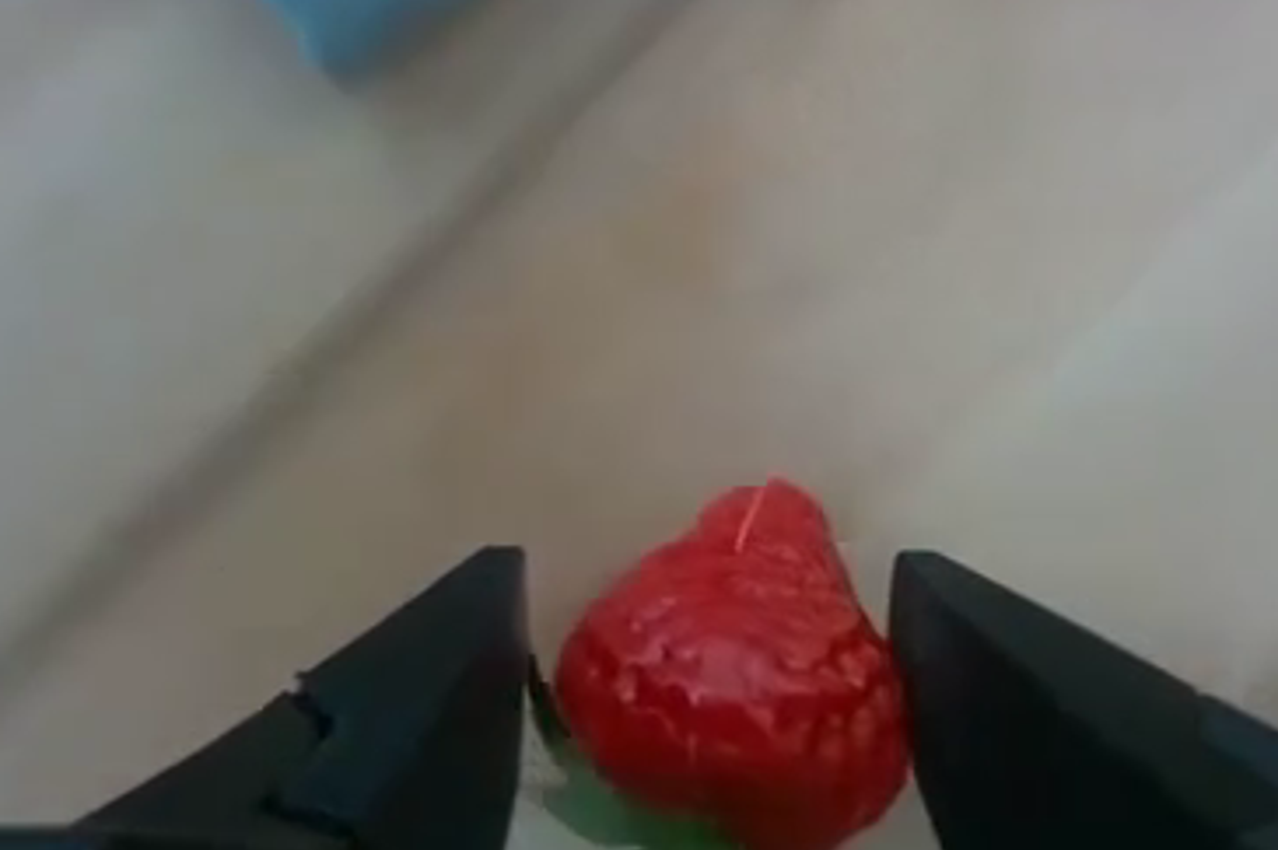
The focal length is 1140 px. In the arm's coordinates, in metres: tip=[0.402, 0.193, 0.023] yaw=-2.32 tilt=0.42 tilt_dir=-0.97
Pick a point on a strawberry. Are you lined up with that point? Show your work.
Strawberry: pixel (730, 683)
Going straight down, the gripper lands at: (713, 596)
Gap right in the picture: about -0.002 m
Gap up in the picture: about -0.006 m
Picture right, in the arm's axes = (cos(yaw), sin(yaw)) = (cos(-2.32), sin(-2.32)) = (-0.681, -0.732)
Picture up, in the arm's axes = (-sin(yaw), cos(yaw)) = (0.732, -0.681)
Move = gap right * picture right + gap up * picture up = -0.002 * (-0.681, -0.732) + (-0.006) * (0.732, -0.681) = (-0.003, 0.006) m
Target = tip + move = (0.402, 0.193) + (-0.003, 0.006) = (0.399, 0.199) m
Distance to move = sqrt((-0.003)^2 + 0.006^2) = 0.007 m
Lined up (within 0.02 m)? 0.007 < 0.02, so yes
